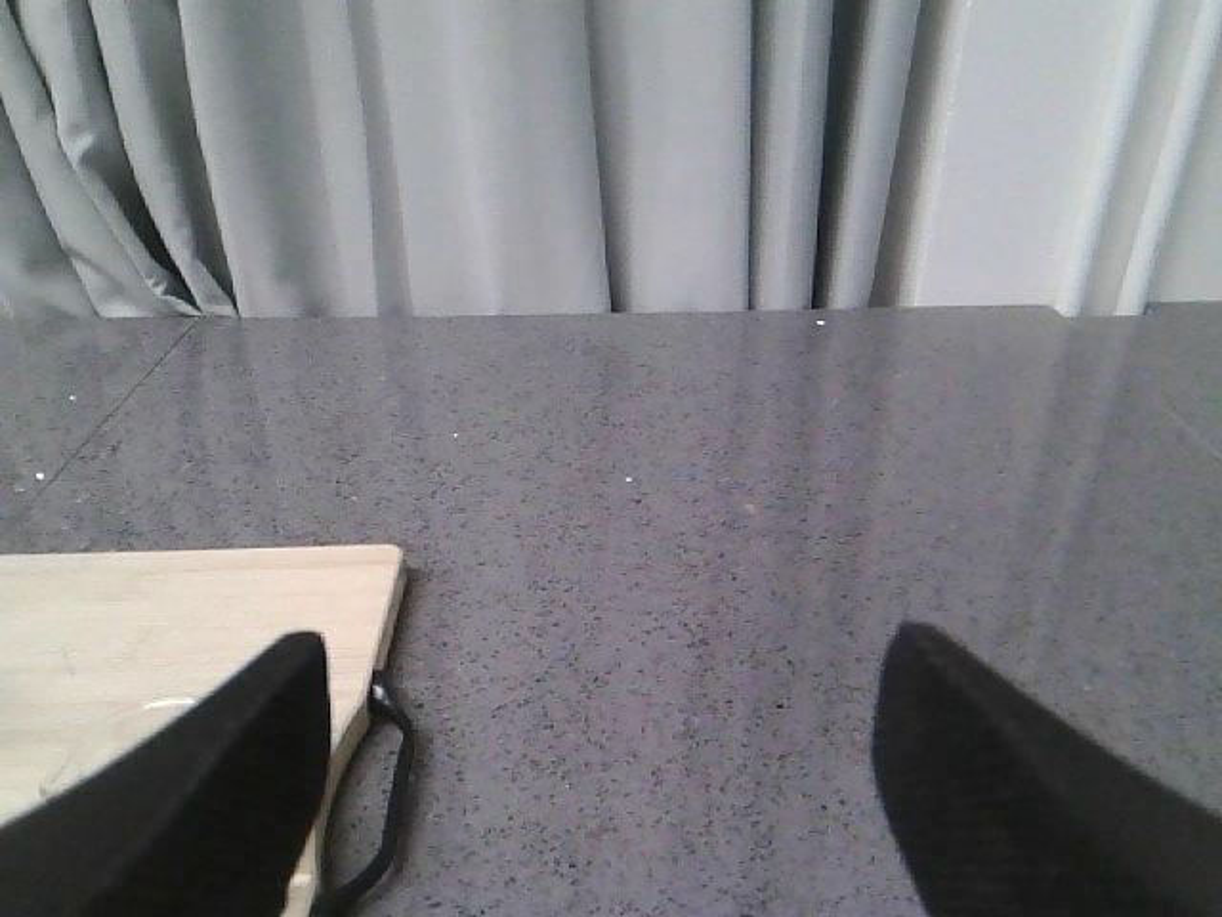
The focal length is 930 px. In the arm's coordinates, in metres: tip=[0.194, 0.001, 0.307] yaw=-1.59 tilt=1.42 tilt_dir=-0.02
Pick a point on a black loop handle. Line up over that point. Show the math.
Black loop handle: at (380, 791)
Where the gripper would land: below the image
Error right in the image ≈ -0.086 m
Error up in the image ≈ 0.153 m
Image right, in the arm's axes = (cos(yaw), sin(yaw)) = (cos(-1.59), sin(-1.59)) = (-0.019, -1.000)
Image up, in the arm's axes = (-sin(yaw), cos(yaw)) = (1.000, -0.019)
Move = error right × image right + error up × image up = -0.086 × (-0.019, -1.000) + 0.153 × (1.000, -0.019) = (0.155, 0.083) m
Goal = tip + move = (0.194, 0.001) + (0.155, 0.083) = (0.349, 0.084) m
Distance to move = √(0.155² + 0.083²) = 0.176 m
Lined up already (within 0.02 m)? 0.176 ≥ 0.02, so no
